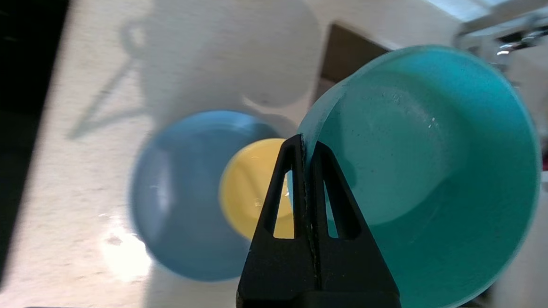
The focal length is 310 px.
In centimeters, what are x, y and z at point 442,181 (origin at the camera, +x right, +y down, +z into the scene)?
(9.7, 1.6, 17.6)

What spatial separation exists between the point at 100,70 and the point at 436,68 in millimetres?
308

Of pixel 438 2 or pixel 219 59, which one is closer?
pixel 219 59

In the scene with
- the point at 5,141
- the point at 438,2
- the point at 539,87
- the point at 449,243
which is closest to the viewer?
the point at 449,243

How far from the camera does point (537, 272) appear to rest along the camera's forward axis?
64.5cm

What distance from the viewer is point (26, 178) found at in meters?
0.292

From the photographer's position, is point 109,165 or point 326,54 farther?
point 326,54

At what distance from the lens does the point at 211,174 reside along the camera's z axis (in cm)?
35.9

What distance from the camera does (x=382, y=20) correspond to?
46.9cm

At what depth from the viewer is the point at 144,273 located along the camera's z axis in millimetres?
342

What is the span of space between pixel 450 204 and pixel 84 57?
1.125 ft

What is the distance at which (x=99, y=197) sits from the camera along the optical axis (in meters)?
0.319

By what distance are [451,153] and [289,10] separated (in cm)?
30.7

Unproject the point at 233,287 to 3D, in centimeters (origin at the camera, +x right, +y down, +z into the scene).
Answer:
(-5.3, 17.2, 38.9)

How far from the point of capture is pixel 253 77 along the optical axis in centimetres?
38.5

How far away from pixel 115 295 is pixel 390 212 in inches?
12.31

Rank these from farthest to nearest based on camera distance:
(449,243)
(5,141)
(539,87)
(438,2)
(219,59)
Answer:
(539,87) → (438,2) → (219,59) → (5,141) → (449,243)

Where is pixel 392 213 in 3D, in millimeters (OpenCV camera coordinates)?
(69, 35, 178)

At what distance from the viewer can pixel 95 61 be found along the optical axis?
1.017 ft

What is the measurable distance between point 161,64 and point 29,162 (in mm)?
162

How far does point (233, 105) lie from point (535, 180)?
0.300 meters

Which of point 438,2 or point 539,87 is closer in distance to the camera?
point 438,2

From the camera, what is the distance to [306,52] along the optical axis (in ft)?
1.365
